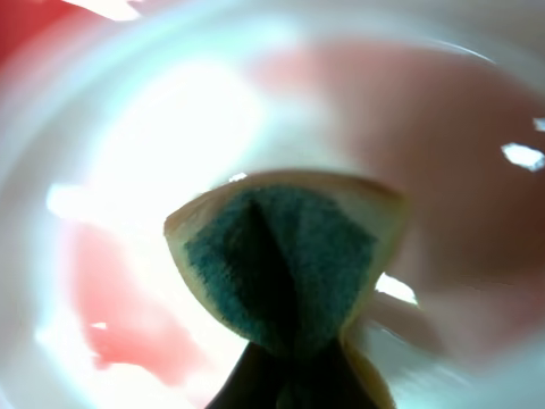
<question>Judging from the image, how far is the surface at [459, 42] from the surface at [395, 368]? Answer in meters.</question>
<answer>0.089 meters</answer>
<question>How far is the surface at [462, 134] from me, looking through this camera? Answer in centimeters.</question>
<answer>8.5 centimeters</answer>
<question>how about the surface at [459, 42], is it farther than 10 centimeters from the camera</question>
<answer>no</answer>
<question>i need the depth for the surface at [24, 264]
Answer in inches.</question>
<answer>3.6 inches</answer>
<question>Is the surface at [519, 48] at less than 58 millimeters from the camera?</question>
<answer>no</answer>
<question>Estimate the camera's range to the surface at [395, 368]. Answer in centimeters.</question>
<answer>10.6 centimeters</answer>
